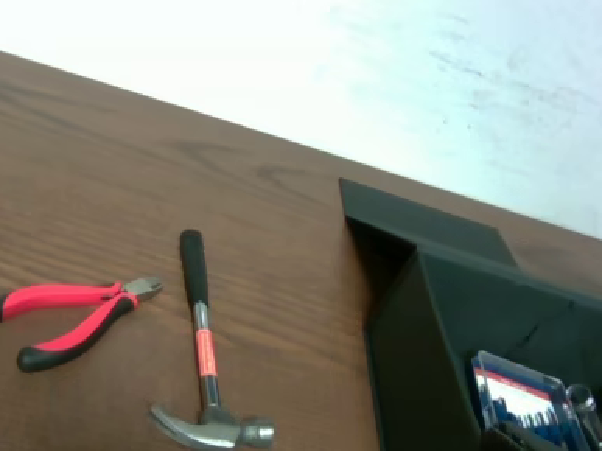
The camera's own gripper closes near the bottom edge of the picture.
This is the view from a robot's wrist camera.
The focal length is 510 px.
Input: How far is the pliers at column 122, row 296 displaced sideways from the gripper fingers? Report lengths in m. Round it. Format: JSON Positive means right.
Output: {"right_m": -0.07}
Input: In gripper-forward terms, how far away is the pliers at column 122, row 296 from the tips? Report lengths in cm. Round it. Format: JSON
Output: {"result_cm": 21}
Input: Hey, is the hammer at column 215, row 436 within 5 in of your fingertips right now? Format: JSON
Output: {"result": false}
